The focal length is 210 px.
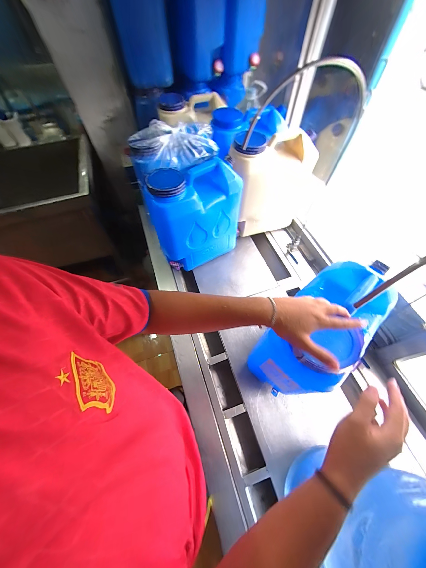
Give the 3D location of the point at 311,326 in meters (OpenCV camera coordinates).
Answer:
(0.160, 0.070, 0.350)

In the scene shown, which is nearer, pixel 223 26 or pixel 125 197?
pixel 223 26

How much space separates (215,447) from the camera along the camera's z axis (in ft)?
2.214

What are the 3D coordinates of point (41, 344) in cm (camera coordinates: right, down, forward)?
(-16.0, 5.7, 20.1)

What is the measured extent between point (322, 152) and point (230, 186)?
1.656 ft

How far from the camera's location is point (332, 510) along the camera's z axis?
0.798 ft

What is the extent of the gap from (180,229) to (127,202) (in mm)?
935

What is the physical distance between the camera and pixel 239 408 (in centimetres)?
72.5

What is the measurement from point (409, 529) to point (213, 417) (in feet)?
1.669

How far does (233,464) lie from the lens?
635mm

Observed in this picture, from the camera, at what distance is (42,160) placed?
49.81 inches

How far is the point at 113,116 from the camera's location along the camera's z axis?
1.134 m

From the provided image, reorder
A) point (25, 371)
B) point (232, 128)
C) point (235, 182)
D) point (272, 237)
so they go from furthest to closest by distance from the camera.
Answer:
point (272, 237), point (232, 128), point (235, 182), point (25, 371)

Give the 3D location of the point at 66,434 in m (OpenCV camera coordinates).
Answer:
(-0.126, 0.130, 0.185)

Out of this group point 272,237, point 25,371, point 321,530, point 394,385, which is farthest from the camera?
point 272,237

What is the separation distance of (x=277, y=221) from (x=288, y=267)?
23.5 cm

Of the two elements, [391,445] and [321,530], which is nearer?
[321,530]

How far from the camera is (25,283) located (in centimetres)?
20.8

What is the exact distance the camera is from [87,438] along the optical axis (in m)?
0.201

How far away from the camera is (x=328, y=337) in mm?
400

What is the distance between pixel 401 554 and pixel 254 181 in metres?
0.944

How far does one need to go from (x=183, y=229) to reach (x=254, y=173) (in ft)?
1.157

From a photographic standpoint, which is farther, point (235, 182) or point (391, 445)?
point (235, 182)
